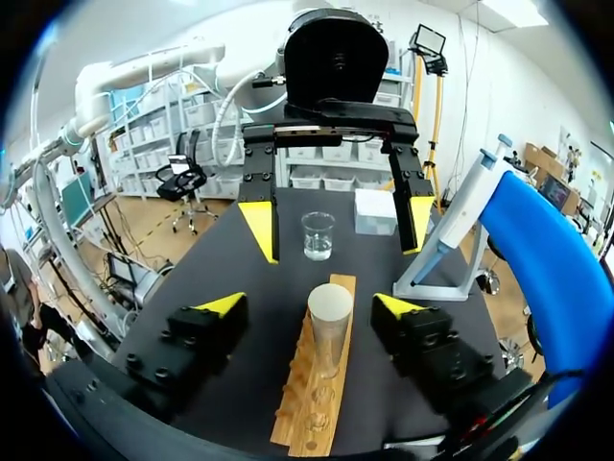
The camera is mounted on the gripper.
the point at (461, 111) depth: 1.56 meters
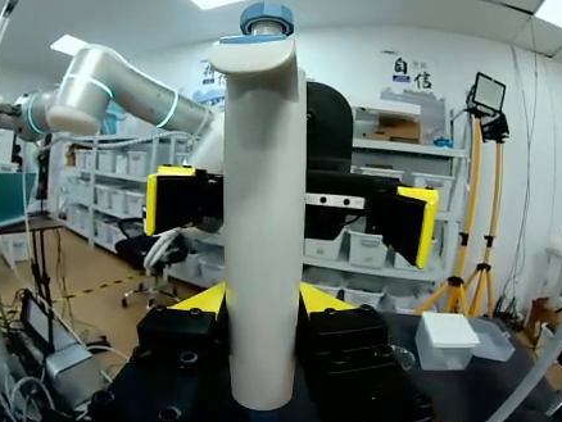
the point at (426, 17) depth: 1.68 meters
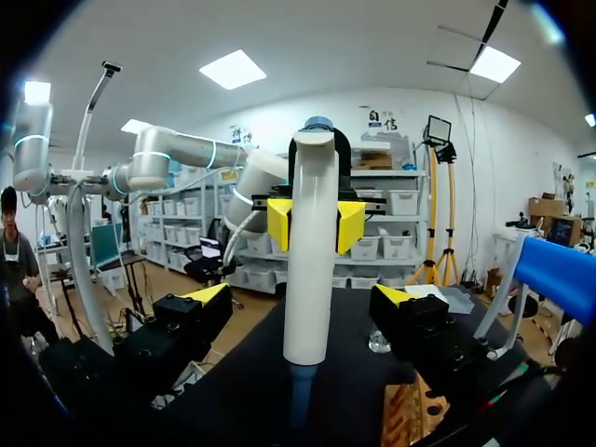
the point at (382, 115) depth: 2.08 meters
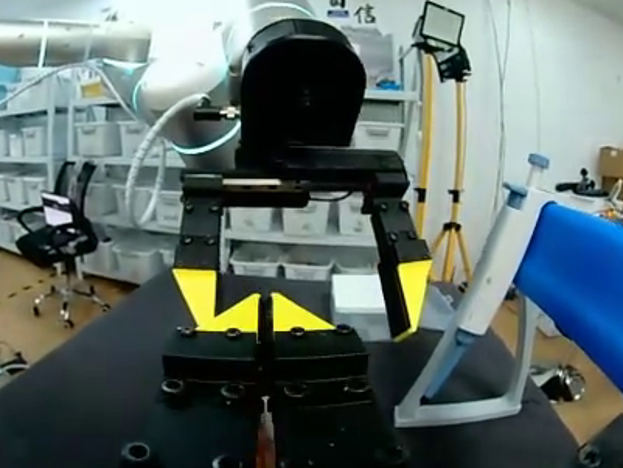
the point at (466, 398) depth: 0.36 meters
